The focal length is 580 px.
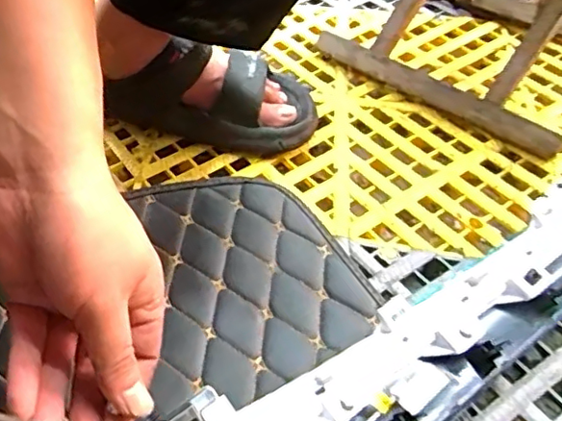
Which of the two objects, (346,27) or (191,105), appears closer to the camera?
(191,105)

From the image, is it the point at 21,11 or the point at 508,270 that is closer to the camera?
the point at 21,11

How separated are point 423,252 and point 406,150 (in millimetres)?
134

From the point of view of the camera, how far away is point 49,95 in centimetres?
25.7

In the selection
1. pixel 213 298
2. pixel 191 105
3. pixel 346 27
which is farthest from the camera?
pixel 346 27

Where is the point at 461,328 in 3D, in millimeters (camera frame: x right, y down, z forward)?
(123, 81, 485)

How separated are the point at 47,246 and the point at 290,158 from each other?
0.401 m

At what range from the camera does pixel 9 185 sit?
0.261 meters

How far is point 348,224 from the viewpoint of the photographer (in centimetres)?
58.2

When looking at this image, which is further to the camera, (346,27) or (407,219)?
(346,27)

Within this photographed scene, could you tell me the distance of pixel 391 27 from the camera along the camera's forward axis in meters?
0.697

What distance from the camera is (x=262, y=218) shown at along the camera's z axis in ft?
1.832

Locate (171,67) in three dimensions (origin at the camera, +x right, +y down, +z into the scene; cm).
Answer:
(-11.5, -15.1, 59.3)

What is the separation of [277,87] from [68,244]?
43.6 cm

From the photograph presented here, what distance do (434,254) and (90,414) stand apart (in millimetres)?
359

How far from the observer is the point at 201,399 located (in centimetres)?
41.8

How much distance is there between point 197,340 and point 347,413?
0.119 meters

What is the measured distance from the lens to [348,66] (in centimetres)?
73.0

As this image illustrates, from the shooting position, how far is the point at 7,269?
0.280m

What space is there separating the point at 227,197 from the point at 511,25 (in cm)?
47.7

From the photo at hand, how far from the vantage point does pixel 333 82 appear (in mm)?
723

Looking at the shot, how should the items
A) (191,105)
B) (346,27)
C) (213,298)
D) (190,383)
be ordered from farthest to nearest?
(346,27) > (191,105) > (213,298) > (190,383)

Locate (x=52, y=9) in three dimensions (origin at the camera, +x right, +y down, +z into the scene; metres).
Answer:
(-0.111, -0.099, 0.260)
